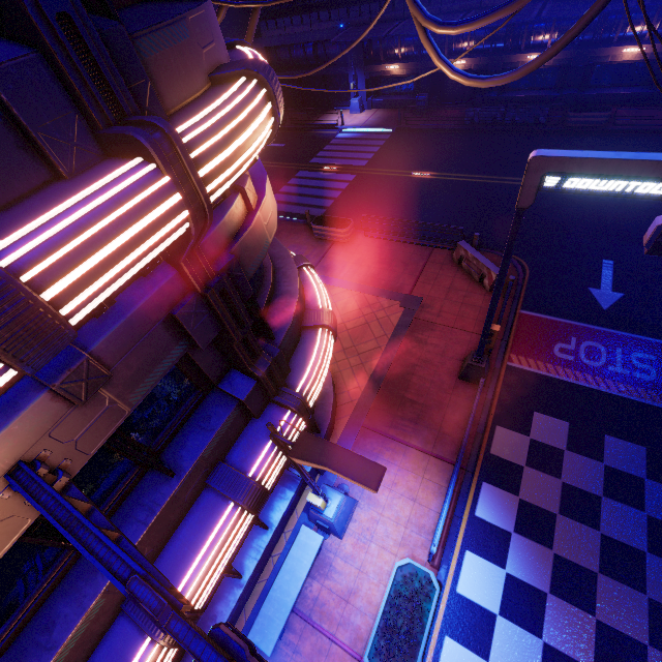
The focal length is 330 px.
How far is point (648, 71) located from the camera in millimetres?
20578

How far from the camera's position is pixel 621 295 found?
1252 centimetres

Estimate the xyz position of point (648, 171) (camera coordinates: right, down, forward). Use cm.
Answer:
(502, -253, 524)

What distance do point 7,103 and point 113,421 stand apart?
121 inches

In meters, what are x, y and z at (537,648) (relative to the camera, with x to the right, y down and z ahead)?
(4.47, 6.87, 7.17)

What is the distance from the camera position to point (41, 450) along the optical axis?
10.8ft

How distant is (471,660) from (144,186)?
10.5m

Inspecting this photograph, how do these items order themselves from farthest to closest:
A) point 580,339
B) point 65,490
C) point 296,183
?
point 296,183, point 580,339, point 65,490

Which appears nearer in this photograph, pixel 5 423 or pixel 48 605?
pixel 5 423

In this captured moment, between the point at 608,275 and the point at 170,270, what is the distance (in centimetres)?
1603

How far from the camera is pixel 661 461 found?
8930mm

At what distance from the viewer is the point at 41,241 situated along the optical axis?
2229 millimetres

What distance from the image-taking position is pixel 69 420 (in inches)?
135

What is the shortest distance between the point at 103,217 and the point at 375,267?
13.9 m

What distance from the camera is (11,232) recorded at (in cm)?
229

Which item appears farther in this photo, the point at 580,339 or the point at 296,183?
the point at 296,183

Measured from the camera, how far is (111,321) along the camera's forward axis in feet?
11.7

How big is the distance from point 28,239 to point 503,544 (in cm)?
1074

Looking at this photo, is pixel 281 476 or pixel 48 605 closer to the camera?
pixel 48 605

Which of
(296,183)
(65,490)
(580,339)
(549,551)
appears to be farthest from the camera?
(296,183)

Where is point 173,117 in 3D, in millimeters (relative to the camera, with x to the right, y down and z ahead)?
(-1635, -2214, 3432)

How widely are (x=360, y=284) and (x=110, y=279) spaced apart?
1290 cm

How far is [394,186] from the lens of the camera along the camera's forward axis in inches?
803
